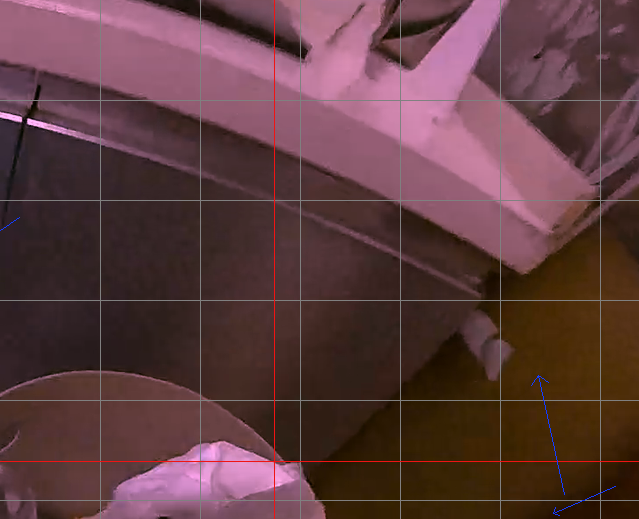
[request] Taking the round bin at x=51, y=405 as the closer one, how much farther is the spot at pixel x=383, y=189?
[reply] 13cm
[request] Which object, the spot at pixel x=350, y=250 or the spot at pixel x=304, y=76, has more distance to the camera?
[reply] the spot at pixel x=350, y=250
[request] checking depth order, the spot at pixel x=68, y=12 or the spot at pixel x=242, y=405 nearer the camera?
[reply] the spot at pixel x=68, y=12
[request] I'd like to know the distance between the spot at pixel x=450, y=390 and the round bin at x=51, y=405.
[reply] 36cm
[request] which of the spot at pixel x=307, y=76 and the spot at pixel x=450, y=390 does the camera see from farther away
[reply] the spot at pixel x=450, y=390
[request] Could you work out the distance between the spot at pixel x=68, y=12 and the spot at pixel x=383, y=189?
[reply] 24cm
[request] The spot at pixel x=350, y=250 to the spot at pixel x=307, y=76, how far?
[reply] 14cm
